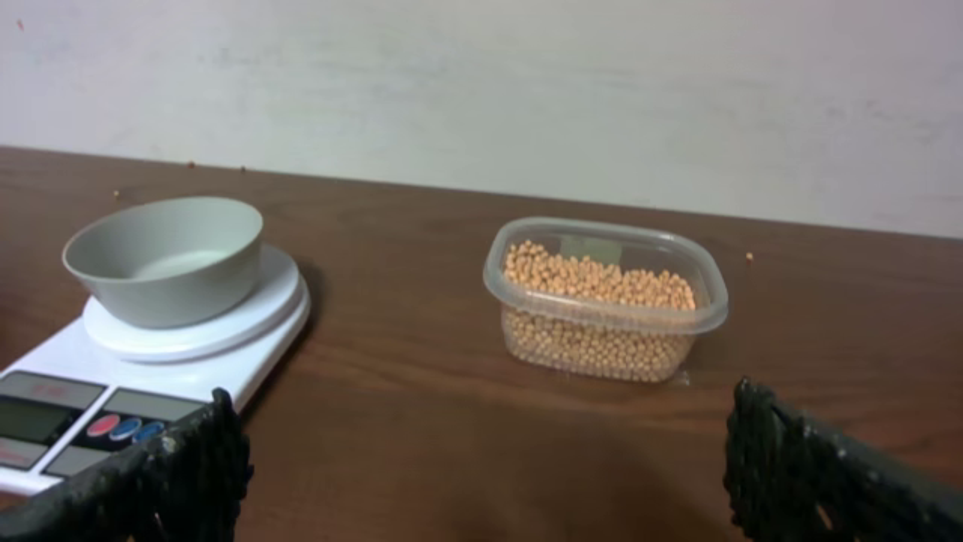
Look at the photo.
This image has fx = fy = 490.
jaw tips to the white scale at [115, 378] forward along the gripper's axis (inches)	6.6
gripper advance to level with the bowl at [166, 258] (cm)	26.7
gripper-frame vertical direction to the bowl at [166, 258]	down
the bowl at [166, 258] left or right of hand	left
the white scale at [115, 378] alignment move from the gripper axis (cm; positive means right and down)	(-22.3, 11.3)
